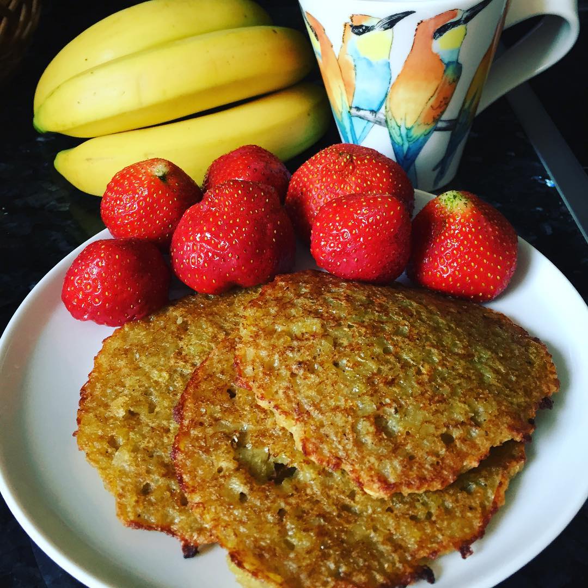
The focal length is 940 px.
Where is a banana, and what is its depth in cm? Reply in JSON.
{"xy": [177, 80], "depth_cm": 44.1}
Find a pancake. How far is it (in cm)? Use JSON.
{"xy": [391, 377], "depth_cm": 33.8}
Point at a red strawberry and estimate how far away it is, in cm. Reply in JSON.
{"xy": [342, 182], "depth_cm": 39.9}
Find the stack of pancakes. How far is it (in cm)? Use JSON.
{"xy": [316, 427], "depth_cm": 32.5}
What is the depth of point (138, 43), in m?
0.46
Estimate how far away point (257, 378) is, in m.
0.34
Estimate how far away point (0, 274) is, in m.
0.45
